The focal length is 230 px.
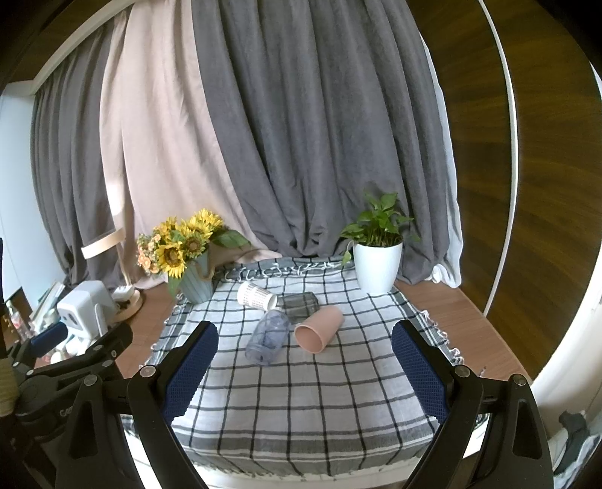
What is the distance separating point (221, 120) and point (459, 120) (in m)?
0.70

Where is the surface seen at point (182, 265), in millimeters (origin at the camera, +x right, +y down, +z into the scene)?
(-304, 17, 527)

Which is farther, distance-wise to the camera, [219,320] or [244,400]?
[219,320]

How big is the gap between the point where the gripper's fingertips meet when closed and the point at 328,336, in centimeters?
35.6

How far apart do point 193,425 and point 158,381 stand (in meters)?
0.39

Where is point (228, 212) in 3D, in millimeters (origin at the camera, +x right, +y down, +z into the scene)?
(-245, -151, 725)

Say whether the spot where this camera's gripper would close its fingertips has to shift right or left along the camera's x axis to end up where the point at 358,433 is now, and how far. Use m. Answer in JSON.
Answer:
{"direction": "right", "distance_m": 0.088}

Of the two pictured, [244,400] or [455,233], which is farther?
[455,233]

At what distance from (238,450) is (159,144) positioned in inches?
32.72

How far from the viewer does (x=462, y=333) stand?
17.42 inches

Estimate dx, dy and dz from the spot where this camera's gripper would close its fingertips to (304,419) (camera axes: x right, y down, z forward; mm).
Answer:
(1, 237, 197)

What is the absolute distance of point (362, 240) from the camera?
588 millimetres

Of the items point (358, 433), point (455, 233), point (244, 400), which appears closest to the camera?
point (358, 433)

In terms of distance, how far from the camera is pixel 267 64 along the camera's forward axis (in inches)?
18.87

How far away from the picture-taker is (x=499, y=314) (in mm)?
412

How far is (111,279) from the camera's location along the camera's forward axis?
78.3 centimetres

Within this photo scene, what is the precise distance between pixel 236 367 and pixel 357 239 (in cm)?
42.8

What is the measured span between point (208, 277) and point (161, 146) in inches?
18.18

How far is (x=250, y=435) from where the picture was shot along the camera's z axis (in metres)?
0.30

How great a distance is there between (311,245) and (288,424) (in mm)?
579

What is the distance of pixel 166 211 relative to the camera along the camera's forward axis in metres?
0.67

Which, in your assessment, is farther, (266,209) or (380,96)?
(266,209)

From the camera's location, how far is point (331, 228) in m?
0.71

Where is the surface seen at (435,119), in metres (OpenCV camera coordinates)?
(0.356, -0.376, 0.470)

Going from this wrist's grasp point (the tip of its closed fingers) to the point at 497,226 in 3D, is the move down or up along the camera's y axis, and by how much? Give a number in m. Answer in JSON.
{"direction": "up", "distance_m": 0.114}

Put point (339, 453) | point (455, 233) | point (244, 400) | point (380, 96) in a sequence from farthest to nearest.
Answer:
1. point (455, 233)
2. point (380, 96)
3. point (244, 400)
4. point (339, 453)

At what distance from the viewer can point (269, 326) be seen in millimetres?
471
